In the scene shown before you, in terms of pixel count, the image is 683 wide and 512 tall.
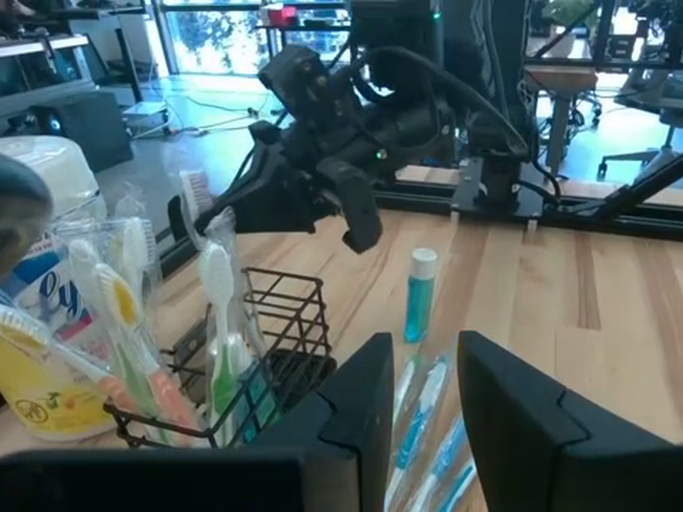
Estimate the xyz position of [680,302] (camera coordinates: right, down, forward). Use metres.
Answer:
(0.358, 0.049, 0.450)

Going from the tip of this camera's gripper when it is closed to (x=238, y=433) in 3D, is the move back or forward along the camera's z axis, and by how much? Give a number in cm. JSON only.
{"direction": "forward", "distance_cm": 16.6}

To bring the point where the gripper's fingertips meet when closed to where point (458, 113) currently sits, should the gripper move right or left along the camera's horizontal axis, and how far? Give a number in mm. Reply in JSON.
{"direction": "right", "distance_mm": 74}

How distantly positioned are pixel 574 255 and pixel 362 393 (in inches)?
21.85

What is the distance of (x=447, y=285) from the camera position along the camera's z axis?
51.7 centimetres

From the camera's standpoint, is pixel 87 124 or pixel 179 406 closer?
pixel 179 406

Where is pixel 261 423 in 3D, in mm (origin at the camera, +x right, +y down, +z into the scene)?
(-54, 113, 316)

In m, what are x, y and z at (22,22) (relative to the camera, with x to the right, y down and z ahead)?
(-2.107, -1.553, 3.274)

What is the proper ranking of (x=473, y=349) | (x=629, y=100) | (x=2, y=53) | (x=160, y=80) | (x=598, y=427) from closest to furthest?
(x=598, y=427)
(x=473, y=349)
(x=629, y=100)
(x=2, y=53)
(x=160, y=80)

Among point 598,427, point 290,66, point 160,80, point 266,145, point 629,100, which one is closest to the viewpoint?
point 598,427

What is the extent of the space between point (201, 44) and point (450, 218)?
16.227 ft

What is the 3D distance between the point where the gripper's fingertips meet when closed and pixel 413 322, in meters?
0.327

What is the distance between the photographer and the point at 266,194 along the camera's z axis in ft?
1.048

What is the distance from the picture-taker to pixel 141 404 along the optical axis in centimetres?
25.4

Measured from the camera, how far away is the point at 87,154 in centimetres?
328.4

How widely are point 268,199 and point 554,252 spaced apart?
1.291 ft

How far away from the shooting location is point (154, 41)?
15.234 feet

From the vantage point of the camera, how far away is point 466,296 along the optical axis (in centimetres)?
49.5

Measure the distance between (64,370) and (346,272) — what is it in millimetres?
300

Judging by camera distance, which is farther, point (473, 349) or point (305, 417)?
point (473, 349)

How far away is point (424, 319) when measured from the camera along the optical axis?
0.430 m

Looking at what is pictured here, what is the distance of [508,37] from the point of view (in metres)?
0.497

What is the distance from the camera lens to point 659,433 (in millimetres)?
324

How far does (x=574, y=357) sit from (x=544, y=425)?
15.51 inches

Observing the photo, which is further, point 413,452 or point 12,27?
point 12,27

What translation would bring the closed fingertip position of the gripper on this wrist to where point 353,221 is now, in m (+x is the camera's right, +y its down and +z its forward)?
(-0.013, -0.041, 0.166)

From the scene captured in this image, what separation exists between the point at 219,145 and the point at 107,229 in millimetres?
3614
